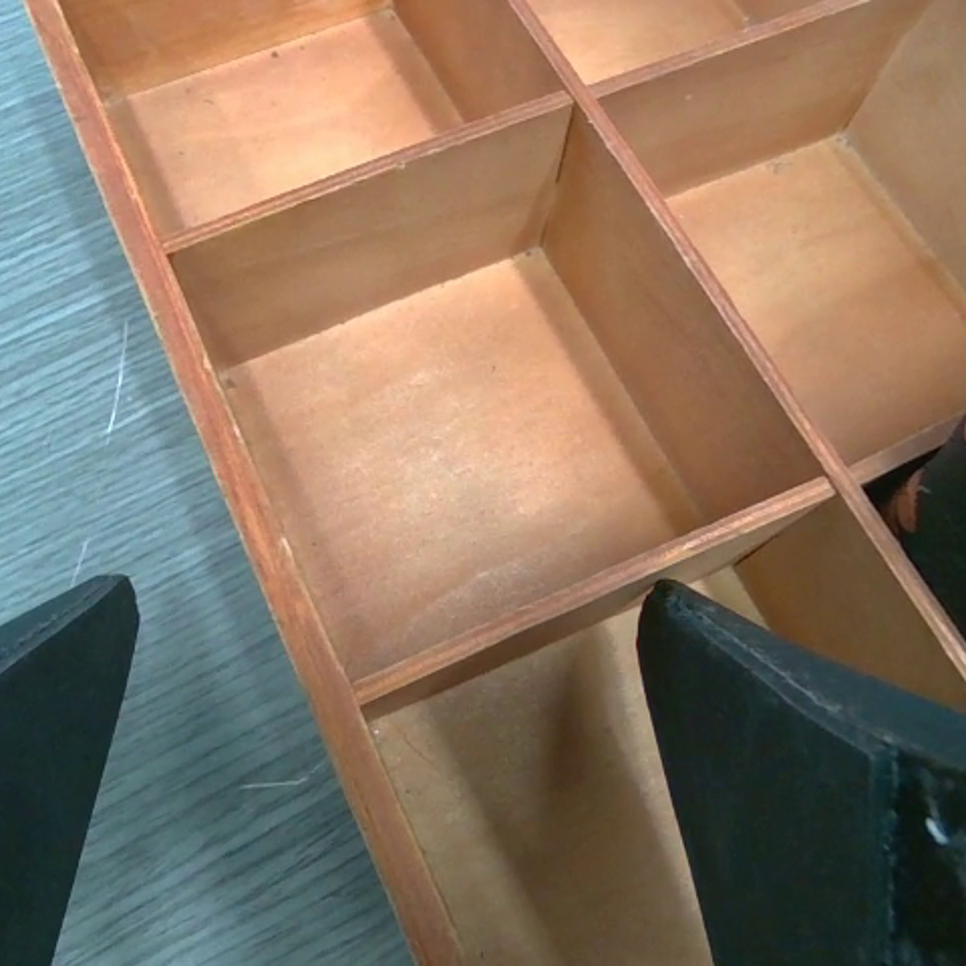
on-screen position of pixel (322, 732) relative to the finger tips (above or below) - Below.
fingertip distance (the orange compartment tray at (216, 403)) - 4.3 centimeters.
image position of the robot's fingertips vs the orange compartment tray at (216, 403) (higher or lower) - Lower.
